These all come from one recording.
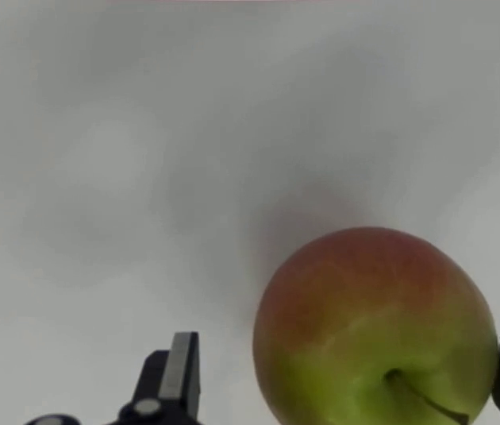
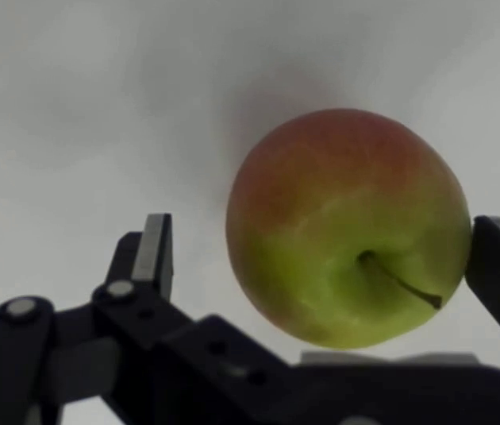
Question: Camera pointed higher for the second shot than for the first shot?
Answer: No

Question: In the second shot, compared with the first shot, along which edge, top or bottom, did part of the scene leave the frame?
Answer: Top

